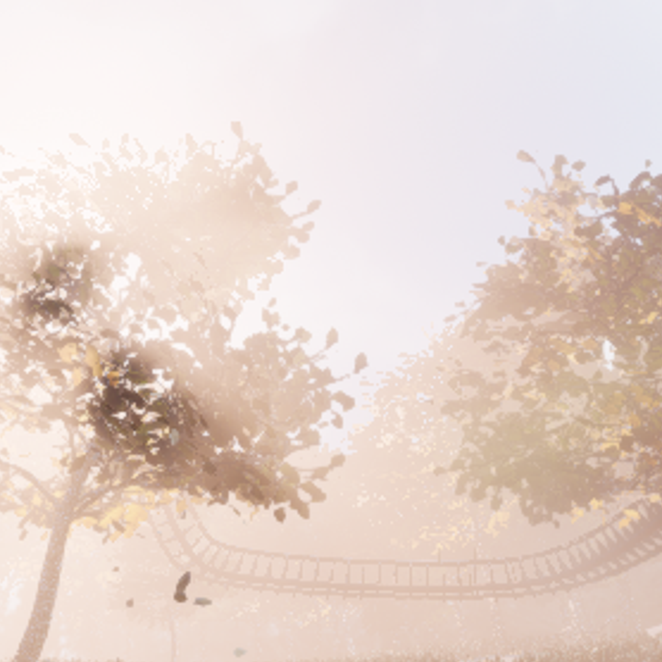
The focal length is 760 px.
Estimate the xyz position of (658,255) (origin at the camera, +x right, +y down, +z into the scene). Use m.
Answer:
(13.75, -3.23, 32.05)

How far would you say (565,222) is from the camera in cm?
3638

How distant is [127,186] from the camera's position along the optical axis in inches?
713

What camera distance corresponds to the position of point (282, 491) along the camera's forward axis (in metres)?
18.8

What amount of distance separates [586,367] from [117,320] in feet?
177

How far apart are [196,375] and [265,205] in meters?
6.74

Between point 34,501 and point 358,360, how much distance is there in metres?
9.85

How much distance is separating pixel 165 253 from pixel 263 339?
12.5 ft

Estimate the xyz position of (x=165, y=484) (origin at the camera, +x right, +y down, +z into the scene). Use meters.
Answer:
(-4.03, 3.68, 18.66)

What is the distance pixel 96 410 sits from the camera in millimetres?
16121

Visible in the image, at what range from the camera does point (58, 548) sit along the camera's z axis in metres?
17.9

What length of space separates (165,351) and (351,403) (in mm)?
6001

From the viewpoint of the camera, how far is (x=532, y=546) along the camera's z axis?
233 ft

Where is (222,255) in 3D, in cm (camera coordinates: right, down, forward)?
(-294, -207, 2050)

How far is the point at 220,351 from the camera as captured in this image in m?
15.4

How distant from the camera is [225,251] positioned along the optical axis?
66.9 ft

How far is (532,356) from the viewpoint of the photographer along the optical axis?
2638 cm
